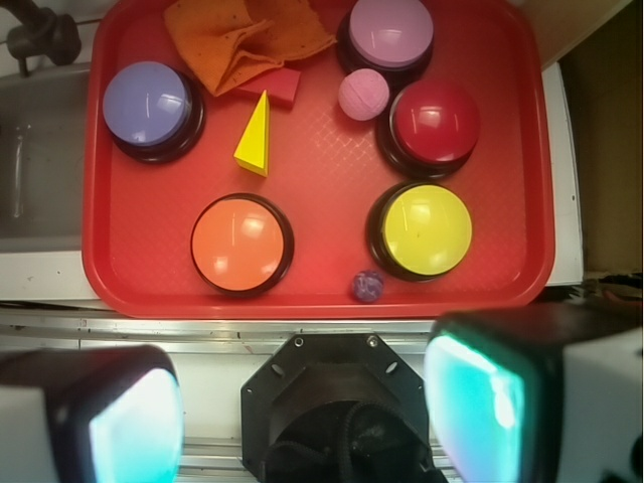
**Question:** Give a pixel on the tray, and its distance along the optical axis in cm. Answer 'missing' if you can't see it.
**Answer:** (322,297), 28.8 cm

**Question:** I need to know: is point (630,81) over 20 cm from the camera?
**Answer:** yes

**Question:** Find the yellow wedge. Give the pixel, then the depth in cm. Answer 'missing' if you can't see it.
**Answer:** (255,136), 26.2 cm

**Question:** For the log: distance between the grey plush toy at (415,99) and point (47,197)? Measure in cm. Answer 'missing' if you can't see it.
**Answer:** missing

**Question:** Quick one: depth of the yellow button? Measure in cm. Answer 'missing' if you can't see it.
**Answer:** Along the camera's viewing axis, the yellow button is 26.5 cm out.

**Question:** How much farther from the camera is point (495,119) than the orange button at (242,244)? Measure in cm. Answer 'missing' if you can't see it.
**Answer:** Point (495,119) is more remote from the camera than the orange button at (242,244) by 4.6 cm.

